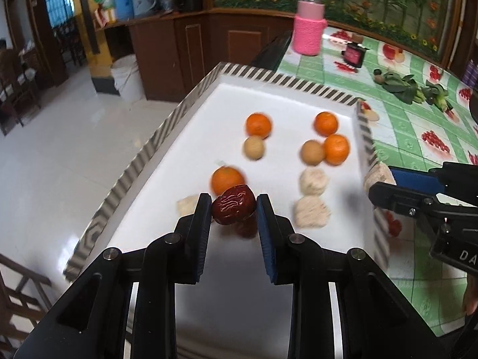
To grasp the wrinkled red date at (234, 205), what opening width is needed? Something like 1.1in.
Distance from the white tray at (234, 315) to the wrinkled red date at (234, 205)? Best guess: 3.5in.
